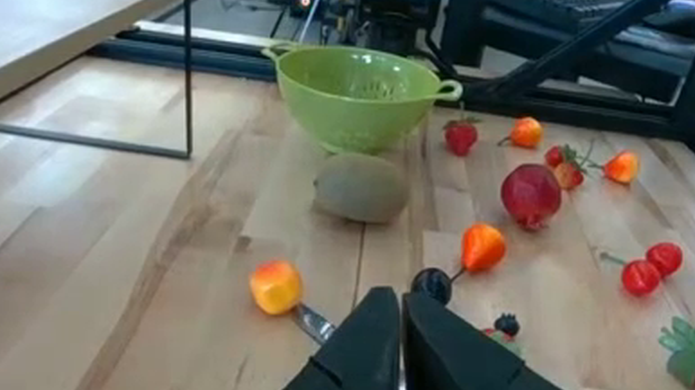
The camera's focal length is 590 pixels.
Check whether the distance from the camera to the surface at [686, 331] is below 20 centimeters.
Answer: no
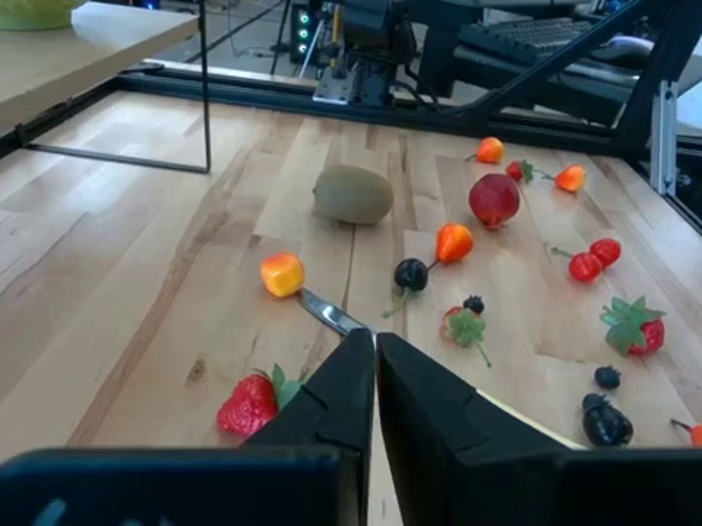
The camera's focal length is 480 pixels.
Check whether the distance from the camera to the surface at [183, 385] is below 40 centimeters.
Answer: yes
